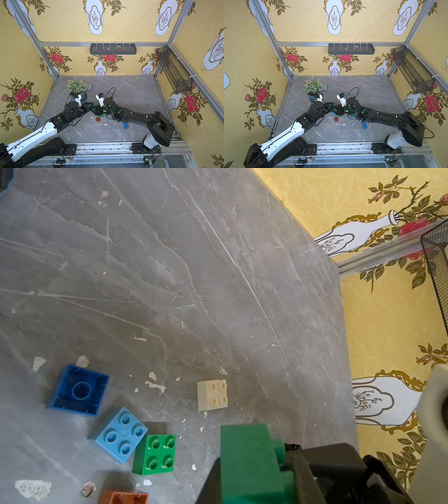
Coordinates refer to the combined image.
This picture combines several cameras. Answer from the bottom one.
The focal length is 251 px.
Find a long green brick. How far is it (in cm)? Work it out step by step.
Location: (250, 501)
Edge pixels: (221, 492), (293, 491)
Span in pixels = √((293 - 221)² + (492 - 491)²) = 72 px
Real span ≈ 2.2 cm
Distance from the camera = focal length × real span / span in pixels = 251 × 2.2 / 72 = 7.7 cm
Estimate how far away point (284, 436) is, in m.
0.42
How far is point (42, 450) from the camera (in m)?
0.19
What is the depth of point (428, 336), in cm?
69.2
